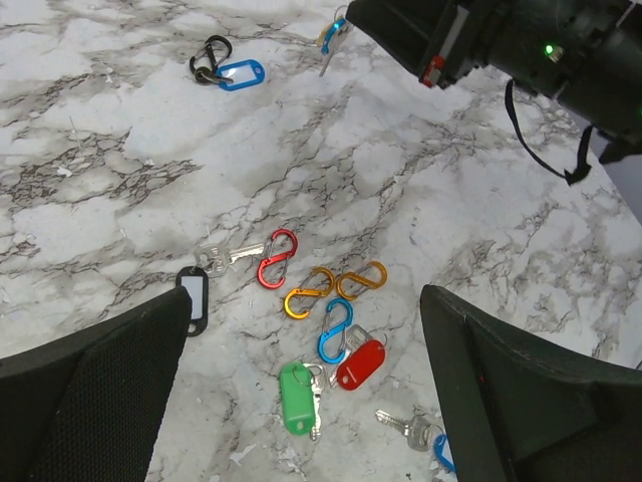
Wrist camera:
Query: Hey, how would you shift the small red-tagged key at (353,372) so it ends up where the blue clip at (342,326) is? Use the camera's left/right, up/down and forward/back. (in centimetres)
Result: left by 0.8 / up by 3.3 / forward by 0.8
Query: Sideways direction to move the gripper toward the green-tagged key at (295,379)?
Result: left
